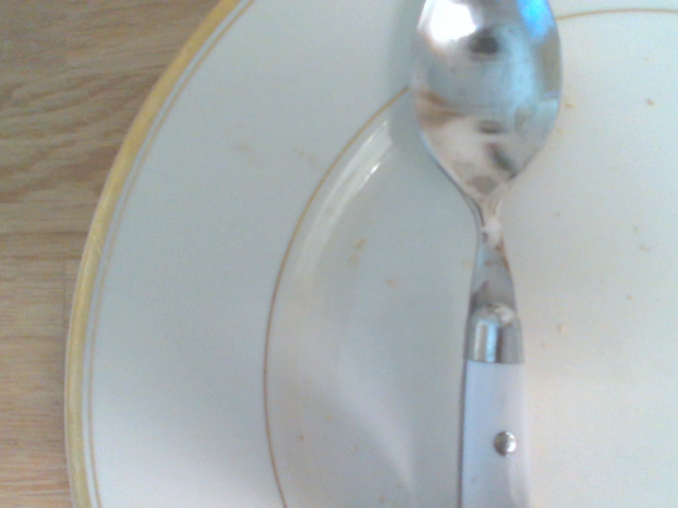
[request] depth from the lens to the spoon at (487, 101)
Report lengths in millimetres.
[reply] 154
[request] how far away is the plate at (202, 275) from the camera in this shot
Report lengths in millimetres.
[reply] 154
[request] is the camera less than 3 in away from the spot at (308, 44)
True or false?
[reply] False.
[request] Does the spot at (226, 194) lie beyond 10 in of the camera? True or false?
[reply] False.
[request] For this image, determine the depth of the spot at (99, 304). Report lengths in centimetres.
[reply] 15.0
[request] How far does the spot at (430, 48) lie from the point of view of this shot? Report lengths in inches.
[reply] 6.1
